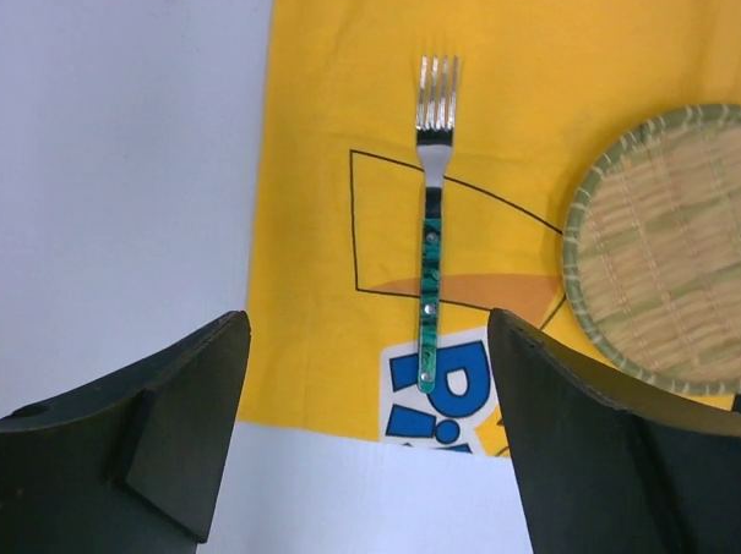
| fingertip-to-fork at pixel (435, 122) distance | 20 cm |
| the woven plate at pixel (655, 254) lateral side vs the fingertips | right |
